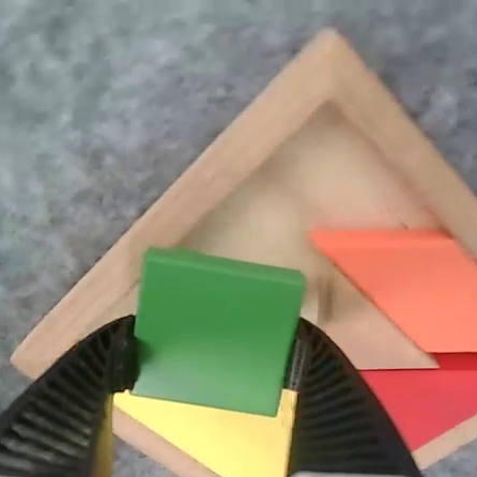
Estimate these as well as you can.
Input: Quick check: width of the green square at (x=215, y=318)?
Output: 4 cm
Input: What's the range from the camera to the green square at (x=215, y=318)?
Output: 11 cm
